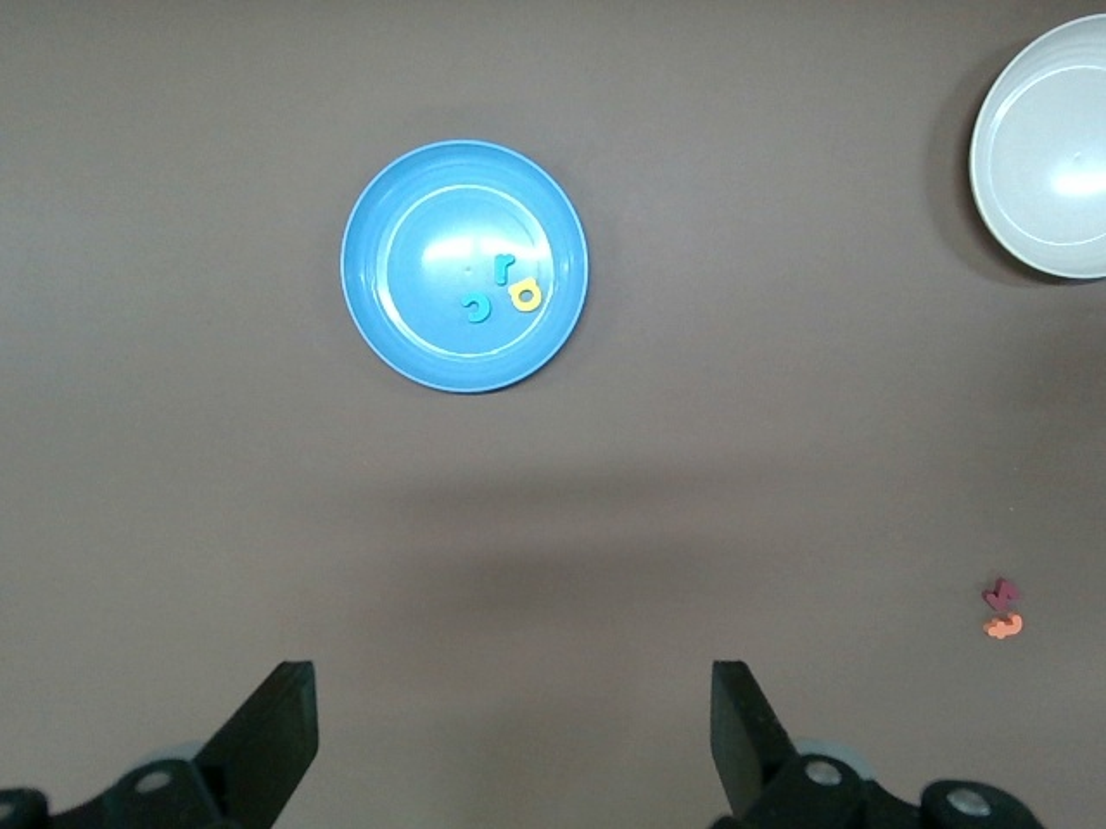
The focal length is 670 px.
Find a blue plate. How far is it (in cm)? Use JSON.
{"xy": [415, 337], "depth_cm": 55.5}
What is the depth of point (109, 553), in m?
0.588
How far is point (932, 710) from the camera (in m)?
0.613
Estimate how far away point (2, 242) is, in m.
0.549
